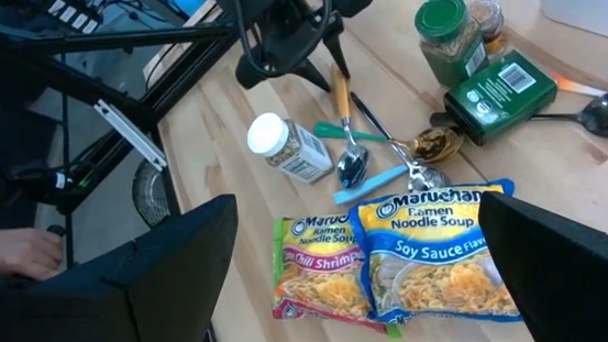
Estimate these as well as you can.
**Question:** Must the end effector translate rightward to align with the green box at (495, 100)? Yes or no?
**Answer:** Yes.

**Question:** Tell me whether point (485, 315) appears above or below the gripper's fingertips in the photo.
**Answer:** In the photo, point (485, 315) is below the gripper's fingertips.

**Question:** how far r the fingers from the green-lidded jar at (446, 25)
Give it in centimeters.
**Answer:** roughly 24.3 centimeters

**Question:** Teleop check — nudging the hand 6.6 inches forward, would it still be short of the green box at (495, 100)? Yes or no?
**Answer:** Yes.

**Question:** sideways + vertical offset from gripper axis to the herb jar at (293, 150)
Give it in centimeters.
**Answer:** To center the herb jar at (293, 150) on the tool axis, the gripper moves 5.4 centimeters to the left and 7.4 centimeters down.

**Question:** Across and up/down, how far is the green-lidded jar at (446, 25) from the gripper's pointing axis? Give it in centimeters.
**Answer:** Shift 8.4 centimeters to the right and 4.9 centimeters up.

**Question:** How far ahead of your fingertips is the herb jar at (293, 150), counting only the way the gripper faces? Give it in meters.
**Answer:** Estimated 0.254 meters.

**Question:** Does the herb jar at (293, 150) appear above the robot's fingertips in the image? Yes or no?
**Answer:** Yes.

